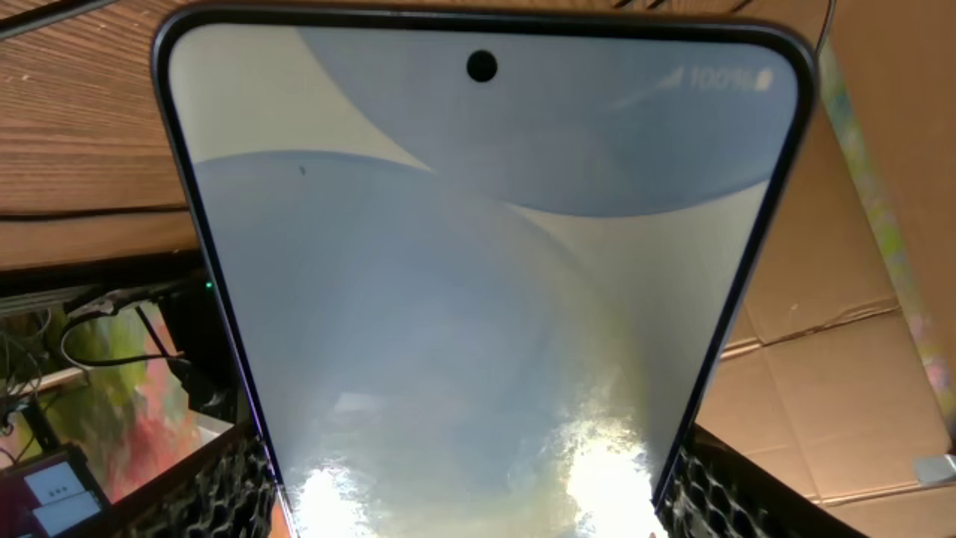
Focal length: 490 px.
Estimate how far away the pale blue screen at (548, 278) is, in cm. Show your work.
True size ≈ 7.7 cm
Opposite edges: (211, 268), (746, 284)
Size in pixels = sqrt((746 - 211)^2 + (284 - 268)^2) = 535 px
Distance from the camera = focal length * true size / size in pixels = 490 * 7.7 / 535 = 7.1 cm
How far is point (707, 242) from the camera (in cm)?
6.6
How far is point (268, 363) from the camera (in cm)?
7.9
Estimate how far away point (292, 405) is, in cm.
8.3
